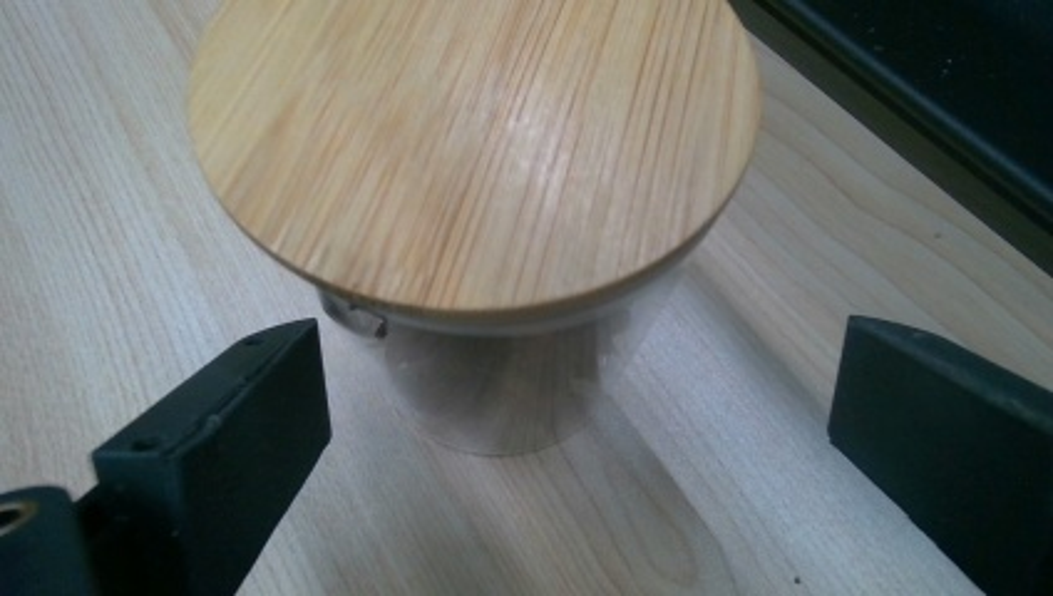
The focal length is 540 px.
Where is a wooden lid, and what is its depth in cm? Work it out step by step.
Pixel: (473, 155)
Opposite edges: (199, 161), (746, 161)
Span in pixels = 746 - 199 = 547 px
Real span: about 5.9 cm
Distance from the camera = focal length * real span / span in pixels = 540 * 5.9 / 547 = 5.8 cm
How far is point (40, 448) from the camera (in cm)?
12.6
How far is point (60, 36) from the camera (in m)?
0.183
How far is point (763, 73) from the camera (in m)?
0.185
